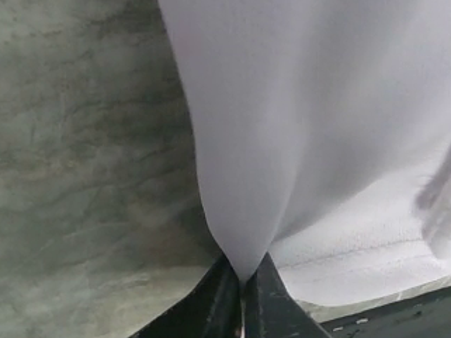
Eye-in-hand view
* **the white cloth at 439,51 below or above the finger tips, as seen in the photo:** above
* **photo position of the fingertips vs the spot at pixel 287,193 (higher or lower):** lower
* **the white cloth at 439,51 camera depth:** 108 mm
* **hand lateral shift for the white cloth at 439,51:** right by 40 mm
